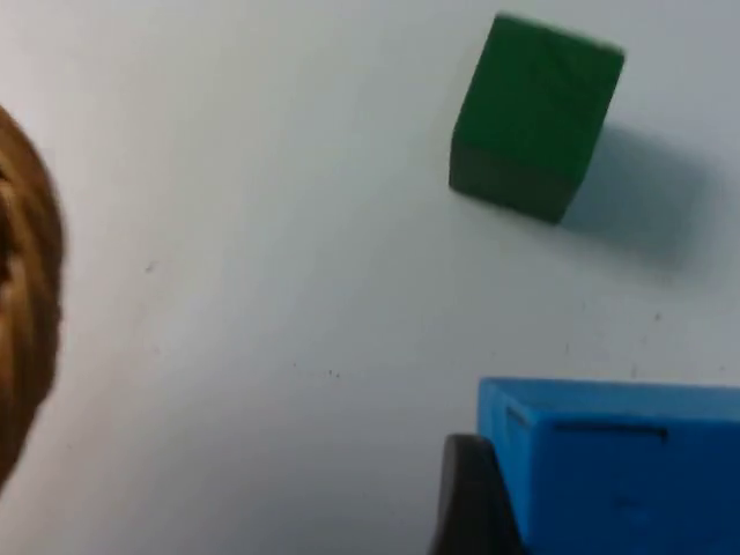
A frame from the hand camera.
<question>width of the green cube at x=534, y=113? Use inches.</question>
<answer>1.9 inches</answer>
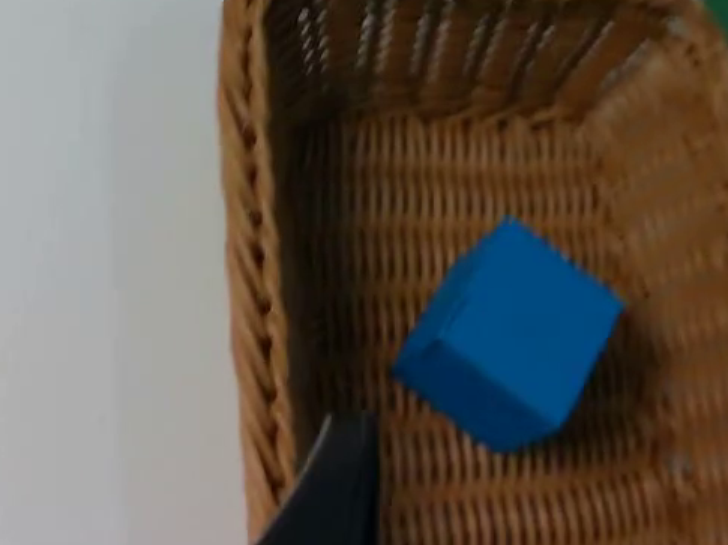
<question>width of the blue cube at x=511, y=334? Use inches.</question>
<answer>2.5 inches</answer>
